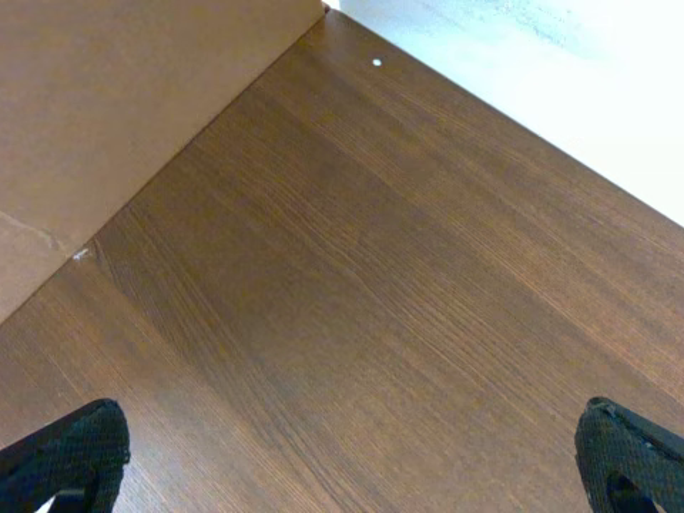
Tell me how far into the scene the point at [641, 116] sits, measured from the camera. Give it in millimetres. 388 mm
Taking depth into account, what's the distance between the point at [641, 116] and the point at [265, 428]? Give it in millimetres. 441 mm
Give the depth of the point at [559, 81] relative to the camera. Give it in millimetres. 425 mm
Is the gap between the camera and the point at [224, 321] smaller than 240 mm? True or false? false
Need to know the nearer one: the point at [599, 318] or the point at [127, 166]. the point at [599, 318]
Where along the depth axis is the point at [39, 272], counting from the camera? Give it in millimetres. 512 mm
